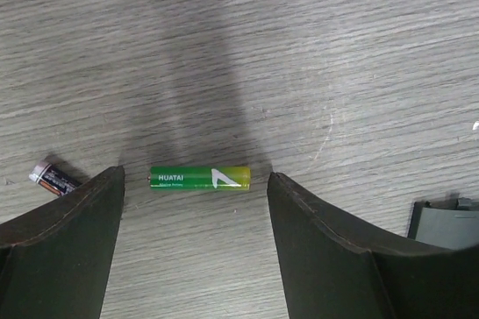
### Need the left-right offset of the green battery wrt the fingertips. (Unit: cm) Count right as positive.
1.4

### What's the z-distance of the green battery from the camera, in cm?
14.8

